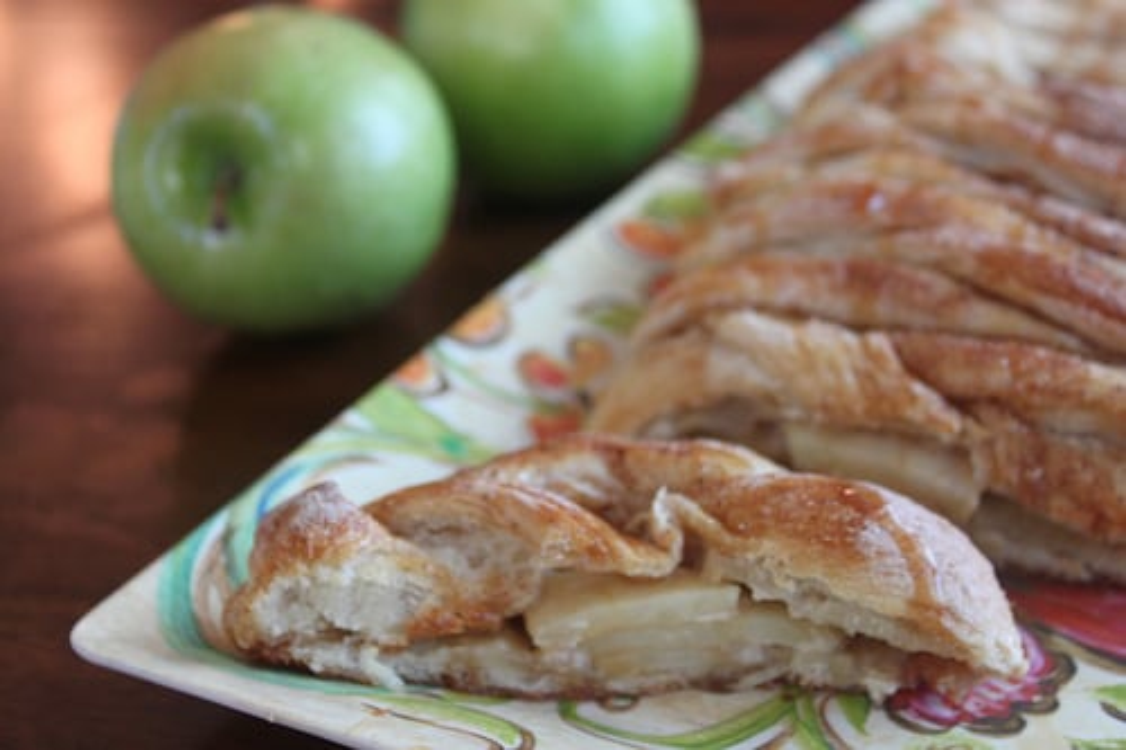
Input: How long is the slice of pastry at (624, 577), as best you can tell?
Output: ~4.9 inches
Input: distance from camera to the slice of pastry at (624, 577)?
Output: ~16.1 inches
